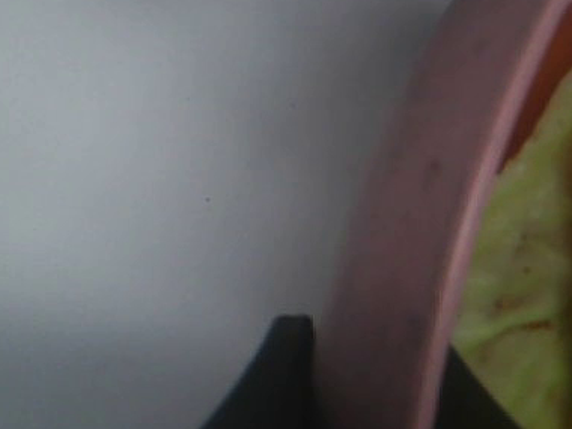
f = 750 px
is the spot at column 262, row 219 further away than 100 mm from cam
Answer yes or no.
Yes.
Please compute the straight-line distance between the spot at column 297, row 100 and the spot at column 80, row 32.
They're about 6.7 cm apart.
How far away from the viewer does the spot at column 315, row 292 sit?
The spot at column 315, row 292 sits about 25.1 cm away.
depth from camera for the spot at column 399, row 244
Maybe 8.6 cm.
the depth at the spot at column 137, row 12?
Roughly 20.6 cm from the viewpoint.
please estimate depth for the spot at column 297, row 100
Looks like 23.3 cm.
